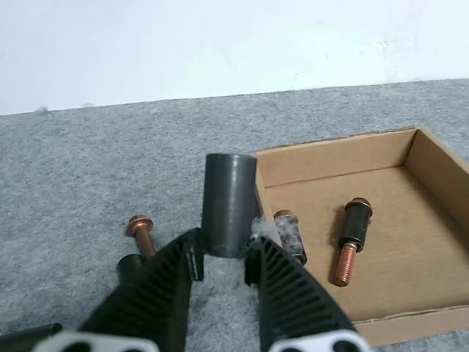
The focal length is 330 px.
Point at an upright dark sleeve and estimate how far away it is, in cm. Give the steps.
Position in the image: (229, 202)
Edges: (225, 256), (232, 154)
Apparent size = sqrt((232 - 225)**2 + (256 - 154)**2) = 102 px
Physical size ~ 3.7 cm
Distance = focal length * physical size / apparent size = 330 * 3.7 / 102 = 12.0 cm
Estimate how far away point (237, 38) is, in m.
0.402
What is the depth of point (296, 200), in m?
0.283
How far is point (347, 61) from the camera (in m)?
0.428
